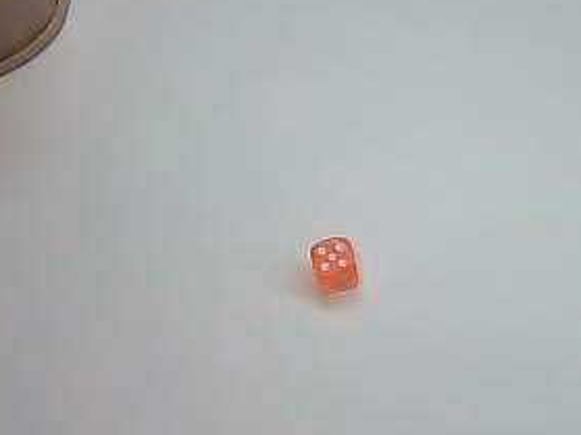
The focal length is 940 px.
[request] does the camera sit more than 380 millimetres from the spot at (x=425, y=134)
[reply] no
[request] How far is the spot at (x=425, y=134) located from the spot at (x=290, y=134) in mm? Digits only.
[reply] 43
[request] Checking: how far is the spot at (x=290, y=134) from my camera right now in mm? Digits only.
[reply] 299
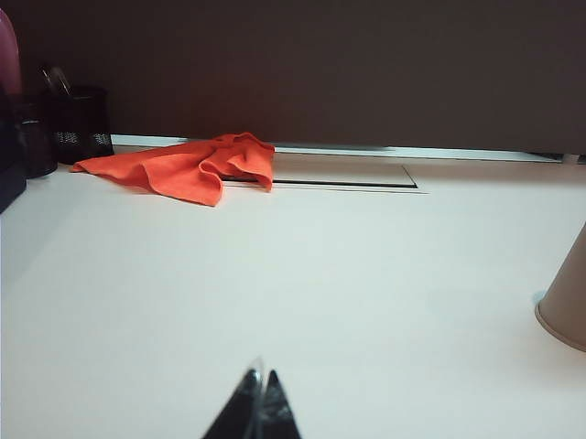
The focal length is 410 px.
[request] does the camera sit more than 200 millimetres from the spot at (x=420, y=389)
[reply] yes
[request] How far is the spot at (x=446, y=41) located from the spot at (x=420, y=389) in mm? Digits only.
[reply] 526
[request] Checking: how far is the spot at (x=27, y=259) from my camera right now in mm? Digits only.
[reply] 403
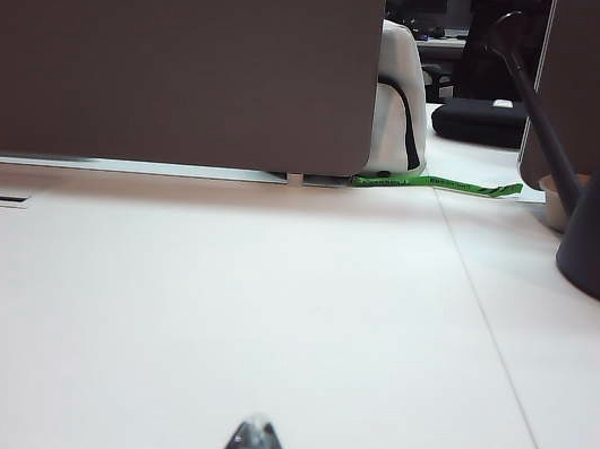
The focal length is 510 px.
[request] does the camera sit more than 360 millimetres from the green strip seen at (x=434, y=183)
[reply] yes
[request] How far is the spot at (x=361, y=284) located from the green strip seen at (x=434, y=183) in mm? Digits only.
[reply] 323
[request] Checking: how far is the spot at (x=574, y=203) from my camera right now in mm? Digits only.
[reply] 550
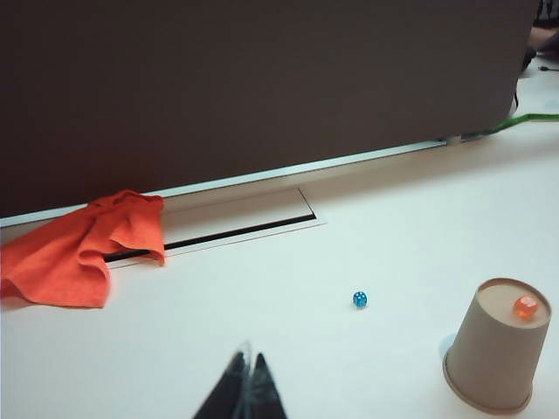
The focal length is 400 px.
[request] does the camera sit more than 300 millimetres from the long slot cover seen at (x=236, y=223)
[reply] yes
[request] How far is the long slot cover seen at (x=236, y=223) located from the orange die seen at (x=526, y=307) in mm? Digits only.
[reply] 376
[request] Checking: how far is the spot at (x=269, y=247) from my camera right now in mm? Digits only.
[reply] 523
